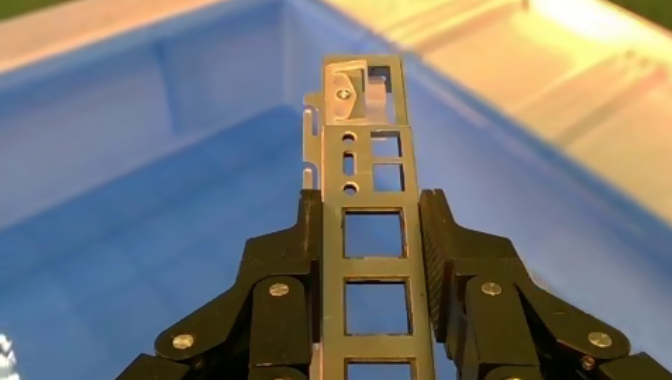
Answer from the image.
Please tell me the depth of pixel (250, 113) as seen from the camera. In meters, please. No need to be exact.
0.36m
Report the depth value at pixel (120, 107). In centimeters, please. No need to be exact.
31cm
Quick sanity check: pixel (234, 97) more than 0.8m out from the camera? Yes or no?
No
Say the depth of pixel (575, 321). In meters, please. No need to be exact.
0.11m
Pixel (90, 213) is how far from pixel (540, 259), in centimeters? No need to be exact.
22cm
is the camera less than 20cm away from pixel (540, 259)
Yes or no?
No
